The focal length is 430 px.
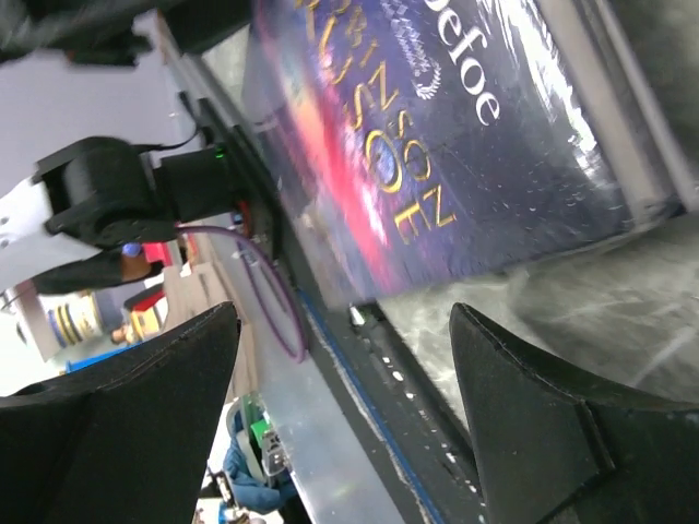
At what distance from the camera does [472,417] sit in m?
0.119

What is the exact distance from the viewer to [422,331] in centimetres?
21.2

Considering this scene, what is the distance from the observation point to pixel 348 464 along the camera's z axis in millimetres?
385

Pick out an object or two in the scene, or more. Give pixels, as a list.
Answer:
- dark purple galaxy book (438, 131)

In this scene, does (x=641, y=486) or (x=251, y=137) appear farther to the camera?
(x=251, y=137)

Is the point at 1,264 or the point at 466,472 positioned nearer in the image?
the point at 466,472

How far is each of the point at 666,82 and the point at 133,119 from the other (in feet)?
2.234

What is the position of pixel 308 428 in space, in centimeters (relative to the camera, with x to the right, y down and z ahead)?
(-5.6, 19.2, 48.7)

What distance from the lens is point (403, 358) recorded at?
0.782 ft

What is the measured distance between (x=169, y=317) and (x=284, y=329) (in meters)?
0.229

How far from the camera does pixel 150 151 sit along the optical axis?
38.5 cm

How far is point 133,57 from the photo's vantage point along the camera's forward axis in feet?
0.665

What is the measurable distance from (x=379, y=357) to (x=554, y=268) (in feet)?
0.497

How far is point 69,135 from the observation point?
0.593 meters

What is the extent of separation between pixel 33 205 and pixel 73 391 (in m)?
0.327

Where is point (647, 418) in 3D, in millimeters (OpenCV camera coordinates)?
(32, 17, 47)

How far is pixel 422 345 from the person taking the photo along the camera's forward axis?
8.51 inches

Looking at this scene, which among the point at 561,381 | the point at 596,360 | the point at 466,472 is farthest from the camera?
the point at 466,472
